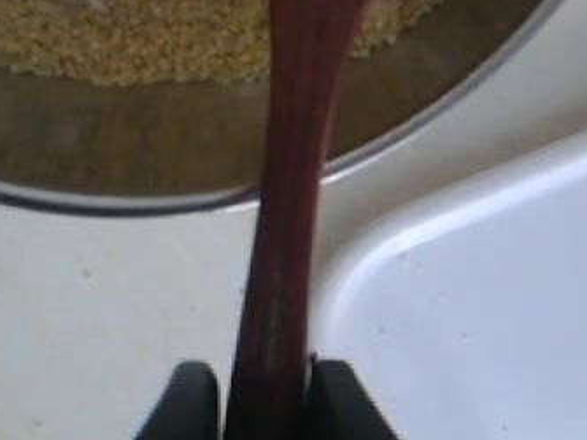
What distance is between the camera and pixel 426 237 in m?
0.23

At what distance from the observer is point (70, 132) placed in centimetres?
12.9

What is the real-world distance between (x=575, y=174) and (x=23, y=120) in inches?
6.15

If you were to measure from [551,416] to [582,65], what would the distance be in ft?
0.38

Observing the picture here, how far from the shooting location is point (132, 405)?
0.22 metres

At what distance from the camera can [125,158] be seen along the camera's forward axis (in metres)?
0.13

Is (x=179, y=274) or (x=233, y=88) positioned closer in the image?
(x=233, y=88)

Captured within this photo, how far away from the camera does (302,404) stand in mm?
107

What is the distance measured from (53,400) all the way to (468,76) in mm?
138

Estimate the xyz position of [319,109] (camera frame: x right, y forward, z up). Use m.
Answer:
(0.003, 0.108, 0.014)

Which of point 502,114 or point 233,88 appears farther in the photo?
point 502,114

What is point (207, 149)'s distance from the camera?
0.432 feet

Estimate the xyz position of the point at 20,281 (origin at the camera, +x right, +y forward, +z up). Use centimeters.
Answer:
(-6.2, 19.6, -1.4)

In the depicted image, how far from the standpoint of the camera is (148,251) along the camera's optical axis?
0.20 m

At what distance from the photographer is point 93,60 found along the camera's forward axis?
139 mm

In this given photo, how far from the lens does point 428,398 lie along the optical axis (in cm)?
25.6

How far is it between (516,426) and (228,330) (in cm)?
10.7

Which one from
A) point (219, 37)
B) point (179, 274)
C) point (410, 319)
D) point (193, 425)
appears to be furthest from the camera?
point (410, 319)

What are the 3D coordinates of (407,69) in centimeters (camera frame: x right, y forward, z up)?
(1.8, 13.5, 2.4)

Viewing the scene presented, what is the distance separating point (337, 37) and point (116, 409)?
144 millimetres

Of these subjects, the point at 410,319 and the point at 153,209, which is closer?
the point at 153,209

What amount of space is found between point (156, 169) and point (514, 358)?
6.49 inches

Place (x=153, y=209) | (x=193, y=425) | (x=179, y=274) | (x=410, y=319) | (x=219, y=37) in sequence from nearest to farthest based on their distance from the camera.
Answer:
1. (x=193, y=425)
2. (x=153, y=209)
3. (x=219, y=37)
4. (x=179, y=274)
5. (x=410, y=319)
